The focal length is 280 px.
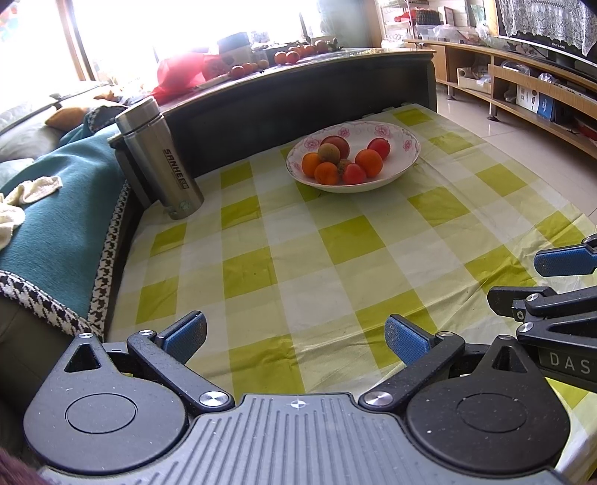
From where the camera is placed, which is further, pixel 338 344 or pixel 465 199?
pixel 465 199

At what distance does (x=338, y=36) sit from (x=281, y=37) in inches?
23.50

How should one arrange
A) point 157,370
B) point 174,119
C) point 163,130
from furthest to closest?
point 174,119
point 163,130
point 157,370

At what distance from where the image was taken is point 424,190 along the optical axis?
0.31 m

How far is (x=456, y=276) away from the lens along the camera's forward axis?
220mm

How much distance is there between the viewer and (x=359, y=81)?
1.424 feet

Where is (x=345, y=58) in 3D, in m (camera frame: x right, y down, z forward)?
(0.082, -0.332, 0.390)

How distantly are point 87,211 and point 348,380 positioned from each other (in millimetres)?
376

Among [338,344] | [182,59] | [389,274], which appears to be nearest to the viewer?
[338,344]

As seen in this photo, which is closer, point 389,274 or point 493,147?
point 389,274

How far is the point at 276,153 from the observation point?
462 mm

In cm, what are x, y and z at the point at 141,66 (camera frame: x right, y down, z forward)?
(-150.5, -178.1, 192.7)

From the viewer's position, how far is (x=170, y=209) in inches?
15.41

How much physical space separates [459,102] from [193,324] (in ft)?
6.11

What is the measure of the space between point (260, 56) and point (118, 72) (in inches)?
94.92

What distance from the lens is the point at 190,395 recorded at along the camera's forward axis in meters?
0.06

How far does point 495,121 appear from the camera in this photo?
3.501 ft

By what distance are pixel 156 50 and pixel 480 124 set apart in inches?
105.58

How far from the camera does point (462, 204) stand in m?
0.28

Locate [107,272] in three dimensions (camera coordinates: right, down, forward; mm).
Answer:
(-249, 26, 303)

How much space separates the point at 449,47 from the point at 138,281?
1858 mm

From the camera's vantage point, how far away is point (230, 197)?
0.40 metres

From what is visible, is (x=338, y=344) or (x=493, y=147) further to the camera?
(x=493, y=147)
